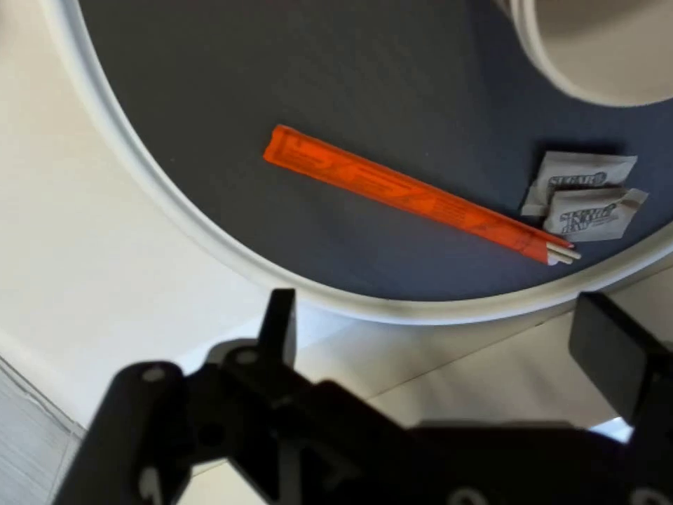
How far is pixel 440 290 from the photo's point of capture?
15.11 inches

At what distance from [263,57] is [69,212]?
17.1cm

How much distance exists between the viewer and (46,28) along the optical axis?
0.890 ft

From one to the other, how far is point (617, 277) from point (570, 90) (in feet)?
0.845

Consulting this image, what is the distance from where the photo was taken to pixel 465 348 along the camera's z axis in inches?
18.01

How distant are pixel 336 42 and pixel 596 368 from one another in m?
0.204

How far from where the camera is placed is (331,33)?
0.269 m

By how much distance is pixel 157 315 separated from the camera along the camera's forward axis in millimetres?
401

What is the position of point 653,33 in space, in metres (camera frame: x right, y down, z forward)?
(0.109, -0.076, 0.178)

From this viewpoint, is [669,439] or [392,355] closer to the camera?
[669,439]

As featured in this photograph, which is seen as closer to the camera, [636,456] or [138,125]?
[636,456]

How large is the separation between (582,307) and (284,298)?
0.089 meters

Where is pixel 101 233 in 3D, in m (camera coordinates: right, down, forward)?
(-0.161, -0.013, 0.352)

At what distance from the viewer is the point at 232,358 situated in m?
0.114

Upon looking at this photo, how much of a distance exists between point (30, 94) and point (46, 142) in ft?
0.095

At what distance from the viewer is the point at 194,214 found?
1.066ft

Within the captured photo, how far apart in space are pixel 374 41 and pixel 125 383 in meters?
0.227

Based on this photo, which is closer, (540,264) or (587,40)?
(587,40)

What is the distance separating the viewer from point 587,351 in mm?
151

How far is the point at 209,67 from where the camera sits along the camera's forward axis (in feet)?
0.898

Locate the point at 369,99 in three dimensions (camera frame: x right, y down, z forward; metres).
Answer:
(0.018, -0.086, 0.292)

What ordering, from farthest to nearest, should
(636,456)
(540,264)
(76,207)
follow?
(540,264), (76,207), (636,456)

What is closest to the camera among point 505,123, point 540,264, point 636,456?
point 636,456
